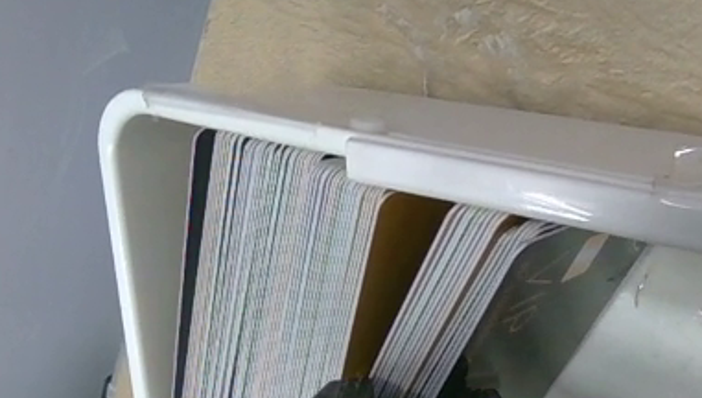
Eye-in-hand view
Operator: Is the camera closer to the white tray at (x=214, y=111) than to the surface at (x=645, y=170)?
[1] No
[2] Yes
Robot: [1] No
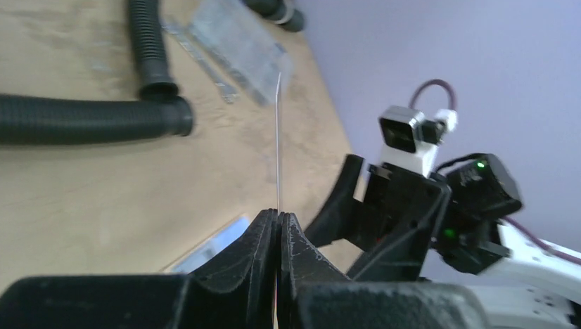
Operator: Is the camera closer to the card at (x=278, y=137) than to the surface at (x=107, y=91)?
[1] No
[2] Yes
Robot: [1] No
